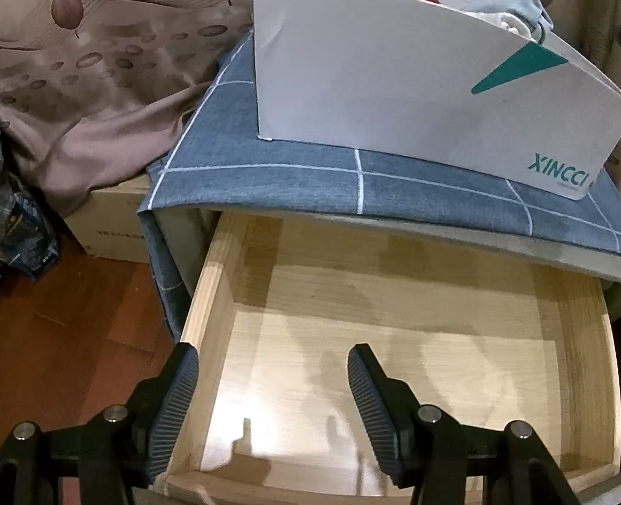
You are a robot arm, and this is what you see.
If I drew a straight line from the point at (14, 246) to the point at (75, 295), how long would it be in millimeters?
The point at (14, 246) and the point at (75, 295) sit about 196mm from each other.
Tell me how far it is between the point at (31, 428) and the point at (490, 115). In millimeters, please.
The real-world distance between the point at (31, 428) and the point at (490, 115) is approximately 271mm.
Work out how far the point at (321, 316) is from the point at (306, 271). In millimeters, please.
The distance separating the point at (321, 316) and the point at (306, 271) is roughly 50mm.
